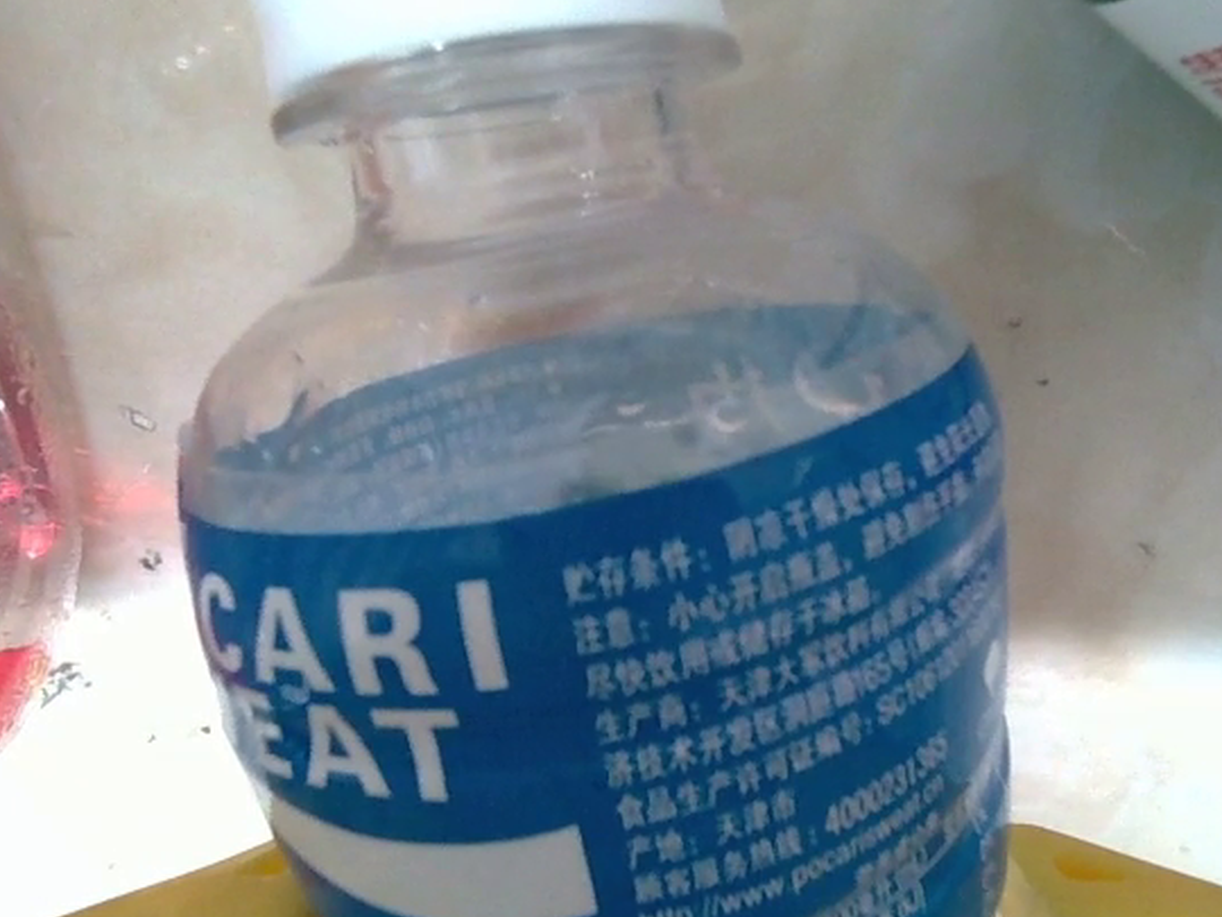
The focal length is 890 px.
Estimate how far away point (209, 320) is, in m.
0.100
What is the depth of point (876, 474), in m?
0.057
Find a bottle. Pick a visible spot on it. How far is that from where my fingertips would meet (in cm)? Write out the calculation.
Where the fingertips would meet: pixel (687, 871), depth ≈ 9.3 cm
Bottle: pixel (594, 519), depth ≈ 5.0 cm
Forward = object depth − fingertip depth = 5.0 − 9.3 = -4.3 cm
Right of the fingertips ≈ -0.6 cm
Down from the fingertips ≈ -3.6 cm
Total distance = √(forward² + right² + down²) = √((-4.3)² + (-0.6)² + (-3.6)²) = 5.6 cm
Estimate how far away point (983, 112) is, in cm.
9.3
